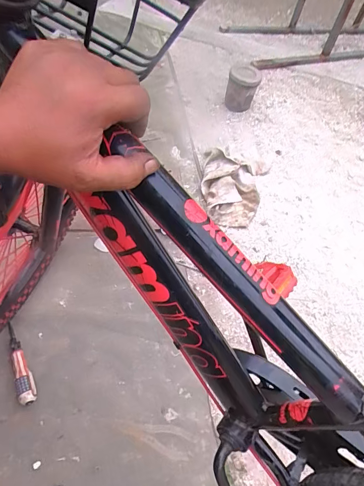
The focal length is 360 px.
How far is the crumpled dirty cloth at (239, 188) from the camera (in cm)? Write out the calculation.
Opposite edges: (223, 149), (223, 227)
Real size ~ 23.8 cm
Size in pixels = 227 - 149 = 78 px
Depth = focal length * real size / size in pixels = 360 * 23.8 / 78 = 109.8 cm
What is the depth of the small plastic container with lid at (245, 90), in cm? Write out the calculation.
Opposite edges: (247, 64), (238, 112)
Real size ~ 17.4 cm
Size in pixels = sqrt((247 - 238)**2 + (112 - 64)**2) = 49 px
Depth = focal length * real size / size in pixels = 360 * 17.4 / 49 = 127.8 cm
